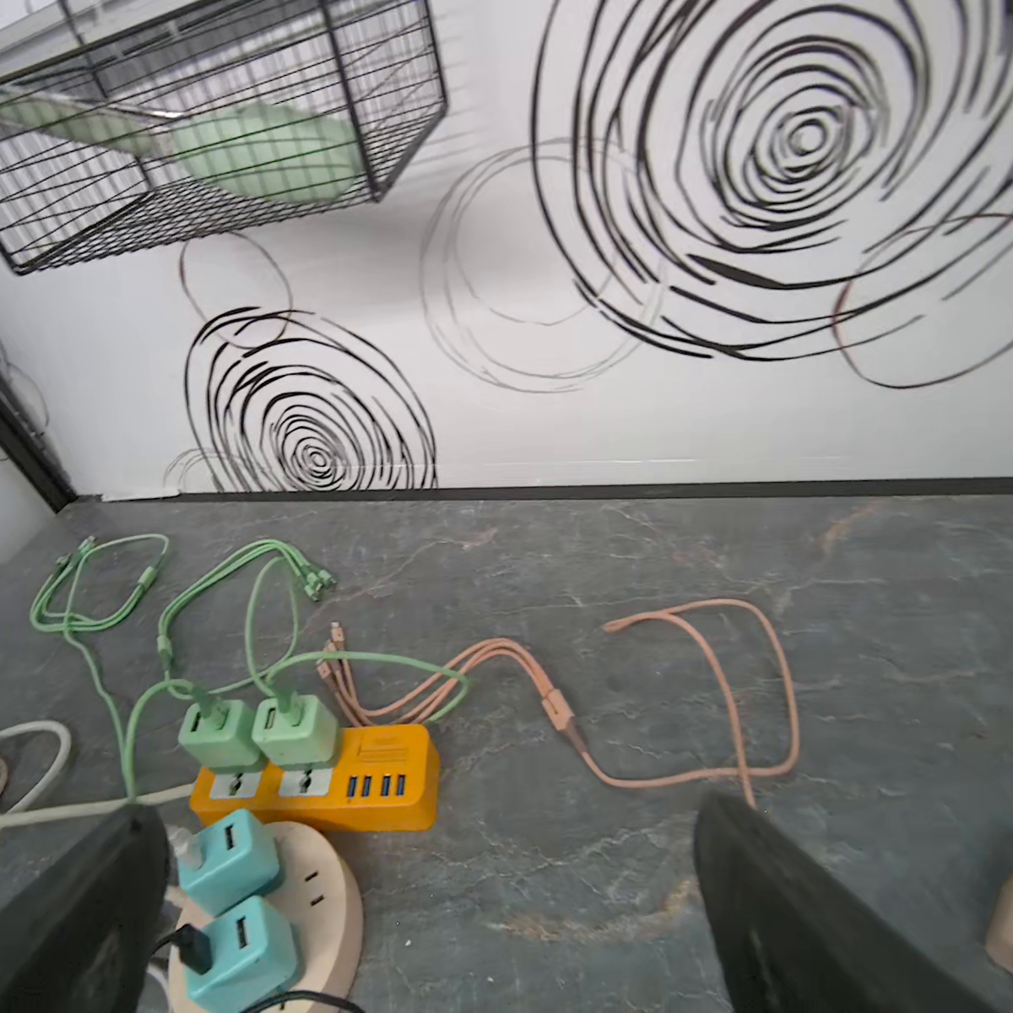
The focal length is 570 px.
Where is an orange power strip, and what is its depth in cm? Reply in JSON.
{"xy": [376, 789], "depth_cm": 34.1}
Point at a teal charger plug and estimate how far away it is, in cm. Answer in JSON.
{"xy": [241, 955], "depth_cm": 25.4}
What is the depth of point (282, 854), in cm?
32.8
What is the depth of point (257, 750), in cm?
36.0
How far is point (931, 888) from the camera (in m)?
0.27
